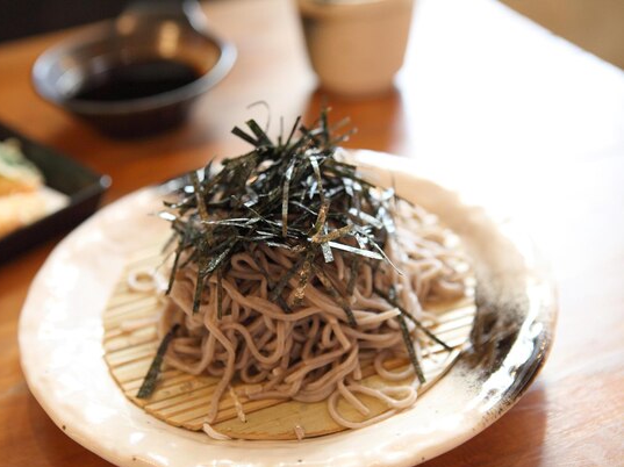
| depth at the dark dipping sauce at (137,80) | 71.7 cm |
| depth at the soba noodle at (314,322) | 50.1 cm |
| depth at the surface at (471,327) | 50.3 cm |
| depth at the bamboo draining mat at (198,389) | 49.7 cm |
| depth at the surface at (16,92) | 78.7 cm |
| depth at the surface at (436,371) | 48.5 cm |
